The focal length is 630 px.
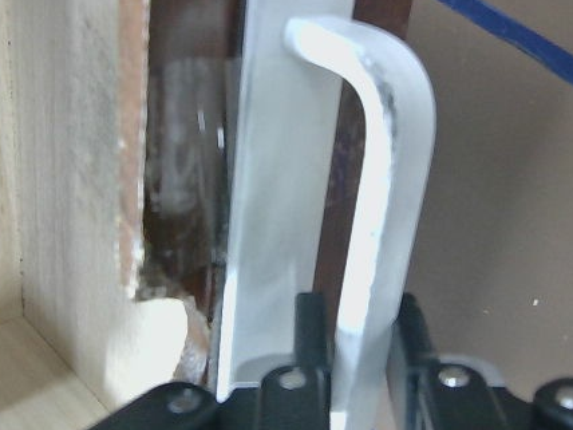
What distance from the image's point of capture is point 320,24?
11.9 cm

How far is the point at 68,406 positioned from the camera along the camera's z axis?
1.071 ft

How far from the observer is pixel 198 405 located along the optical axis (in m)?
0.108

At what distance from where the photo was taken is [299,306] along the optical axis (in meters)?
0.147

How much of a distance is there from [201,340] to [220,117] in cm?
5.9

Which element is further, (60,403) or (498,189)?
(60,403)

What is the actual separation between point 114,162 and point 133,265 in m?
0.130

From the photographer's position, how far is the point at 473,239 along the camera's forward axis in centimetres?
29.0

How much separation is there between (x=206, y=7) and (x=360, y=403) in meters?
0.091

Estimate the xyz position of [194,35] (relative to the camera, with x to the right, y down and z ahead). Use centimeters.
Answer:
(-1.8, -3.5, 12.0)

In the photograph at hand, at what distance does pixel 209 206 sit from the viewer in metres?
0.138

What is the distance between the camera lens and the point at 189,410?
0.106 metres

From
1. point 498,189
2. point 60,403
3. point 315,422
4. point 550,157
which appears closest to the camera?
point 315,422

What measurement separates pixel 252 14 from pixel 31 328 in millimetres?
307

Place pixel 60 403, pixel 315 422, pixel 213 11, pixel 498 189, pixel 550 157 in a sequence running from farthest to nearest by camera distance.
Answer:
pixel 60 403, pixel 498 189, pixel 550 157, pixel 213 11, pixel 315 422

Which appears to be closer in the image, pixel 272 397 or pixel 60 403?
pixel 272 397

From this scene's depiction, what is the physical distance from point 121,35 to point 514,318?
0.228 m

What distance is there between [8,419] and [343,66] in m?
0.274

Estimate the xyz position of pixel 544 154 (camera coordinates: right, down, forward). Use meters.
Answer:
(0.107, -0.025, 0.254)

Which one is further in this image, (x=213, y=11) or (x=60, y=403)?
(x=60, y=403)

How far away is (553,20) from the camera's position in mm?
238

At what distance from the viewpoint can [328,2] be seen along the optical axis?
0.417 ft

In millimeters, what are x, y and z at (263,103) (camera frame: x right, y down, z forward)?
(-5, -23, 130)
